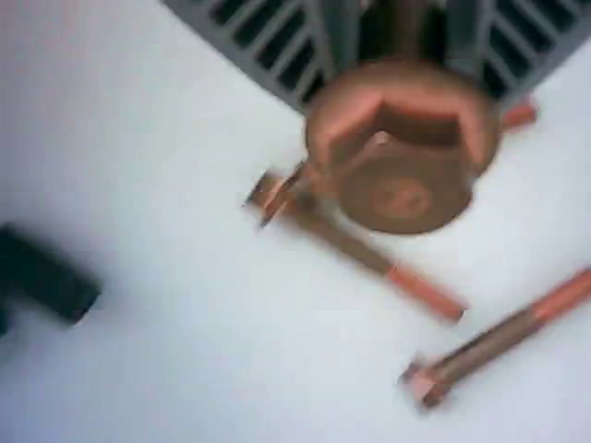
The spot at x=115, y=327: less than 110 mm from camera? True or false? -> False
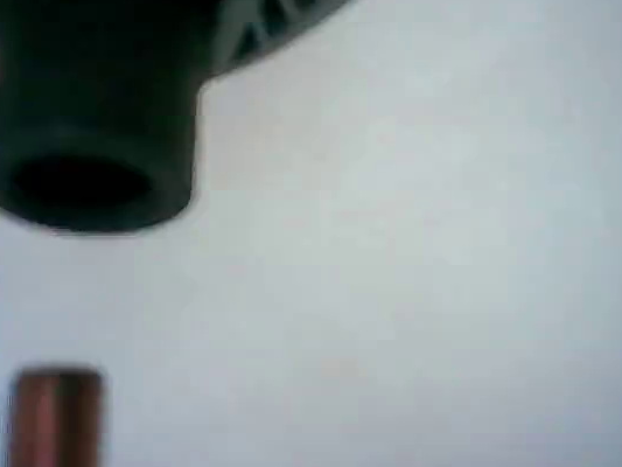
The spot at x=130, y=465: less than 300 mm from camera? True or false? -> True
